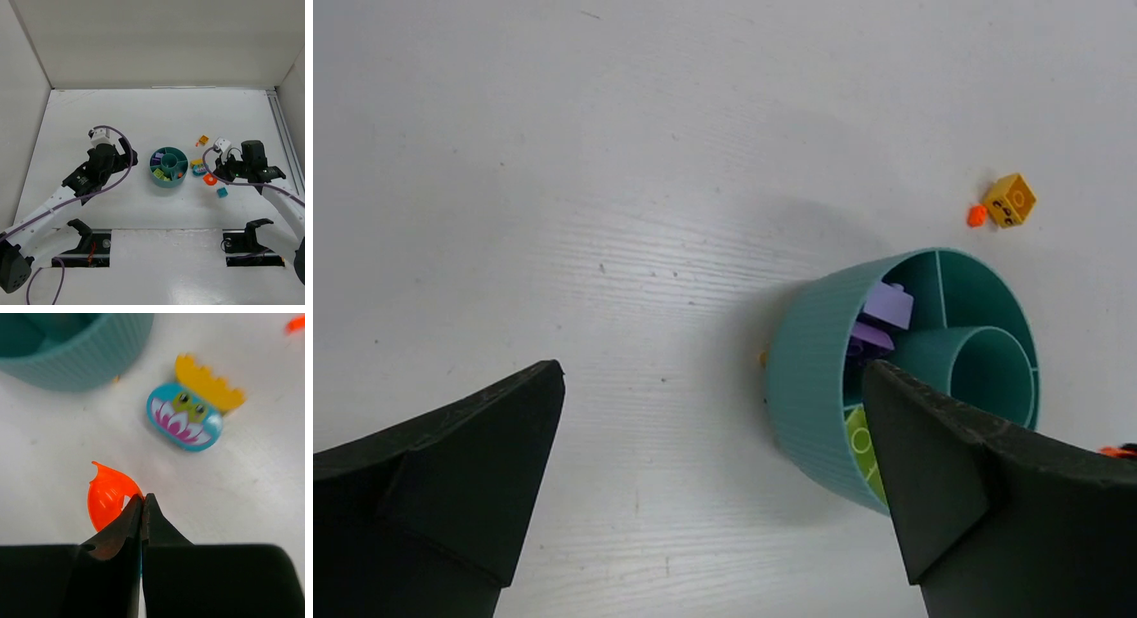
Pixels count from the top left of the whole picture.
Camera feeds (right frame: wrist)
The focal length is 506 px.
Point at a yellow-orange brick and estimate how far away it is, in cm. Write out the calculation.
Pixel: (1008, 199)
Edges: (994, 181), (1022, 223)
Size in pixels = √((1022 − 994)² + (223 − 181)²) = 50 px
Physical size ≈ 4.2 cm
Distance from the camera = focal length × physical size / size in pixels = 506 × 4.2 / 50 = 42.5 cm
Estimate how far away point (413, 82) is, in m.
0.248
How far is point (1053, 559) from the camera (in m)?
0.064
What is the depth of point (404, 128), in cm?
24.5
